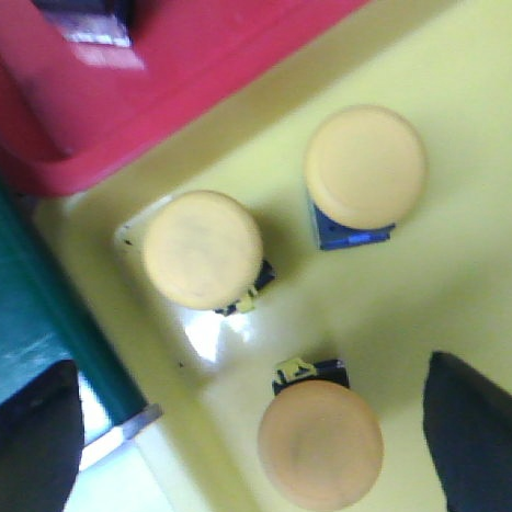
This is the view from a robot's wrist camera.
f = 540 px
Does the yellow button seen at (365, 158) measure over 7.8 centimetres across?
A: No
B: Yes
A

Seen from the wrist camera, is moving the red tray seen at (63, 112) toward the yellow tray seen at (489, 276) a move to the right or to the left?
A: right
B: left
A

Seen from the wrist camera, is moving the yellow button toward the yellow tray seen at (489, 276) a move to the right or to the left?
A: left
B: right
B

